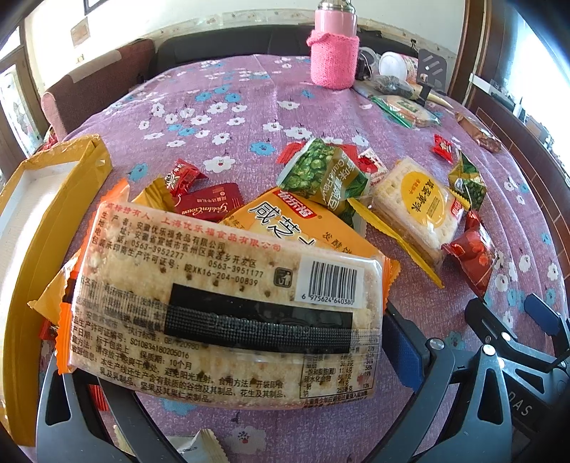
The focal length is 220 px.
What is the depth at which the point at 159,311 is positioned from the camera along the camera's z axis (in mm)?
52

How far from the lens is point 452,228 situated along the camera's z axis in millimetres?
118

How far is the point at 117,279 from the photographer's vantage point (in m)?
0.051

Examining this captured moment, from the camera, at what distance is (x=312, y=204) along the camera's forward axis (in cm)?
12.8

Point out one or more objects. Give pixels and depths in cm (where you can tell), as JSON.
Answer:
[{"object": "orange packet", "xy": [299, 228], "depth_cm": 11.8}, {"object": "yellow box", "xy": [46, 199]}, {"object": "clear cracker packet", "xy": [221, 303]}]

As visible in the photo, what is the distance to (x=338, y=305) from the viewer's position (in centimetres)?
6.9

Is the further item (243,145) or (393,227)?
(243,145)

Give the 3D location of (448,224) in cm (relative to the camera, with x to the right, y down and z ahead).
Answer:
(12.3, -0.7, 12.0)

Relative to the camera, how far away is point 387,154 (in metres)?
0.189

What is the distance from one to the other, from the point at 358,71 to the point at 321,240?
1.345ft

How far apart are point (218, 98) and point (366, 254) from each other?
0.859 feet

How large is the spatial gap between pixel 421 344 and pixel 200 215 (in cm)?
13.6

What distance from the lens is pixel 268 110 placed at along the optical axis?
0.230m

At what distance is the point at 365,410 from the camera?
7.7 cm

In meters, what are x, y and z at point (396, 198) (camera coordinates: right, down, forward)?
(0.081, -0.024, 0.129)

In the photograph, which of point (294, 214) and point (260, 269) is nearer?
point (260, 269)

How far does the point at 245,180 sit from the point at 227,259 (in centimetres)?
11.6

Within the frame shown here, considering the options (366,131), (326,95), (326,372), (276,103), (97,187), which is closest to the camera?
(326,372)
